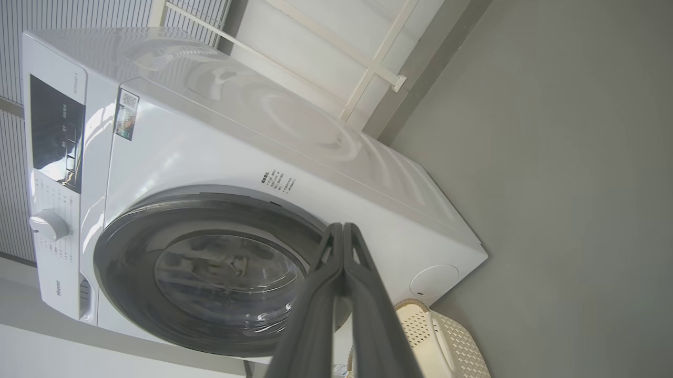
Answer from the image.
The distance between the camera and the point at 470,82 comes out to thirty-four inches.
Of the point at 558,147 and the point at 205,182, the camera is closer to the point at 205,182.
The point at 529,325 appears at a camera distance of seventeen inches.
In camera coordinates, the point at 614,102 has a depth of seventeen inches.
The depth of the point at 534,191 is twenty inches.
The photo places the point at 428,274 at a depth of twenty-one inches.
